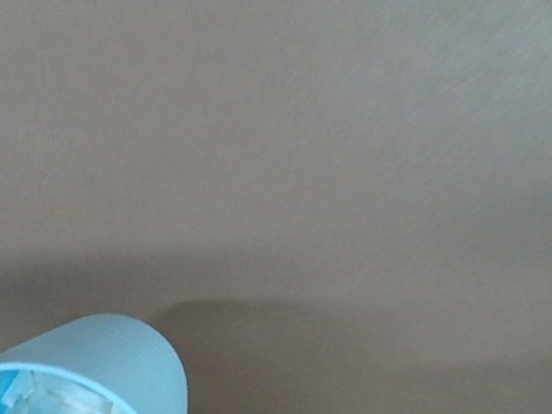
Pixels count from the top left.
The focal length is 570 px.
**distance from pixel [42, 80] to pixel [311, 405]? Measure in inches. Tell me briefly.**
Around 7.1 inches, point to point.

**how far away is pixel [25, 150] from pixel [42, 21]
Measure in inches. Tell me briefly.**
They're about 2.1 inches apart.

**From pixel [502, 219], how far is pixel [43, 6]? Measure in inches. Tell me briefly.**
Estimated: 8.1 inches.

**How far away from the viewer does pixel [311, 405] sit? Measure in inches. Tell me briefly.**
I'd estimate 9.6 inches.

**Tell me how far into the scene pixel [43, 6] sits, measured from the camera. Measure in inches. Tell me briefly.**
Somewhere near 9.2 inches.

